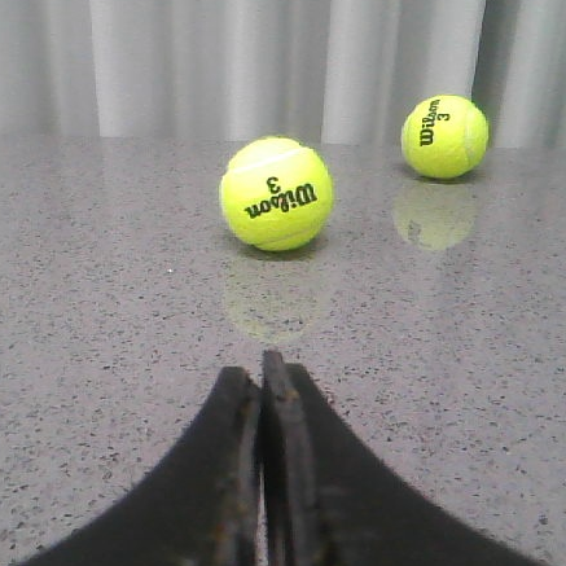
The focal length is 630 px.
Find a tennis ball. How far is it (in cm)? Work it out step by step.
Location: (276, 184)
Endpoints: (226, 172), (328, 216)
Span in pixels = √((328 - 226)² + (216 - 172)²) = 111 px
Physical span ≈ 6.6 cm
Depth = focal length × physical span / span in pixels = 630 × 6.6 / 111 = 37.5 cm
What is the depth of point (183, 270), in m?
0.370
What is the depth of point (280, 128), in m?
0.671
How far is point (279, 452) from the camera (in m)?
0.097
